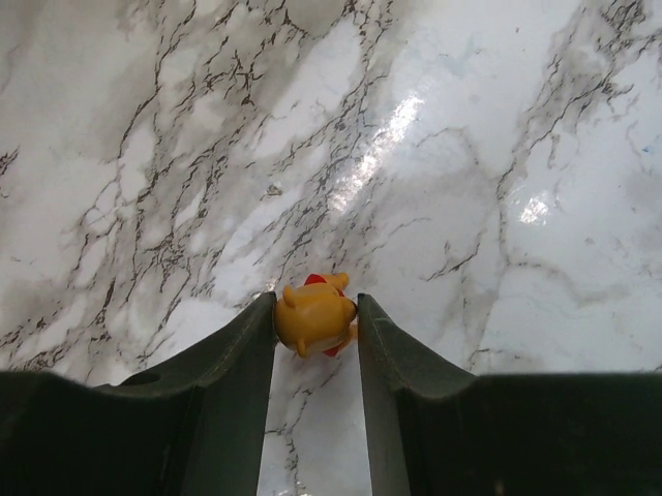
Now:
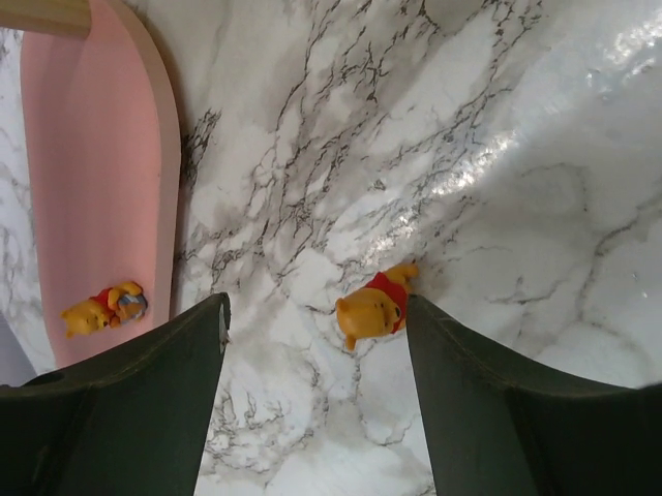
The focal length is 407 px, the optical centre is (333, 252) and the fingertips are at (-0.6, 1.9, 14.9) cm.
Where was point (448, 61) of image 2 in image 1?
[322, 60]
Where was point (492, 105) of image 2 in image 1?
[374, 91]
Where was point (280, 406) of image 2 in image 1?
out of view
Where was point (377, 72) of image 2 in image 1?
[249, 77]
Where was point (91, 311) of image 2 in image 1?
out of view
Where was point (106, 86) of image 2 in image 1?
out of view
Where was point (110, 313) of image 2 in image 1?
out of view
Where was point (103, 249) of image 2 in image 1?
out of view
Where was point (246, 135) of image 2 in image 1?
[67, 174]
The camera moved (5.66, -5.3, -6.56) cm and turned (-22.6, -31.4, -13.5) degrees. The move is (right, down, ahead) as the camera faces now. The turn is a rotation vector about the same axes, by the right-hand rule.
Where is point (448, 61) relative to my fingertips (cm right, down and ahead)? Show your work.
Match in image 1: (322, 60)
Lens distortion: small
With the camera's turn undone = (322, 60) rotated by (22.6, 31.4, 13.5) degrees = (729, -250)
Shift in y = -250 − 61 = -311 px
Pixels from centre = -250 − 252 = -502 px
Depth = (focal length × move down − pixels from centre × move ahead) ÷ shift = (407 × (-5.3) − (-502) × (-6.56)) ÷ (-311) = (-2157.1 − 3293.12) ÷ (-311) = -5450.22 ÷ (-311) = 17.5 cm
Right of the camera = (x − centre x) × depth ÷ focal length = (448 − 333) × 17.5 ÷ 407 = 4.9 cm
Down from the camera = (y − centre y) × depth ÷ focal length = (61 − 252) × 17.5 ÷ 407 = -8.2 cm
From the fingertips = (right, down, depth) − fingertips = (4.9, -8.2, 17.5) − (-0.6, 1.9, 14.9) = (5.5, -10.1, 2.6) cm
Is that point where the fingertips would close? no
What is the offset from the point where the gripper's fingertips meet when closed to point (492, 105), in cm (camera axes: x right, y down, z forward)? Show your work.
Match in image 1: (374, 91)
Lens distortion: small
With the camera's turn undone = (374, 91) rotated by (22.6, 31.4, 13.5) degrees = (817, -195)
Shift in x = 817 − 492 = 325 px
Pixels from centre = 817 − 333 = 484 px
Depth = (focal length × move right − pixels from centre × move ahead) ÷ shift = (407 × 5.66 − 484 × (-6.56)) ÷ 325 = (2303.62 − (-3175.04)) ÷ 325 = 5478.66 ÷ 325 = 16.9 cm
Right of the camera = (x − centre x) × depth ÷ focal length = (492 − 333) × 16.9 ÷ 407 = 6.6 cm
Down from the camera = (y − centre y) × depth ÷ focal length = (105 − 252) × 16.9 ÷ 407 = -6.1 cm
From the fingertips = (right, down, depth) − fingertips = (6.6, -6.1, 16.9) − (-0.6, 1.9, 14.9) = (7.2, -8.0, 2.0) cm
Is that point where the fingertips would close? no
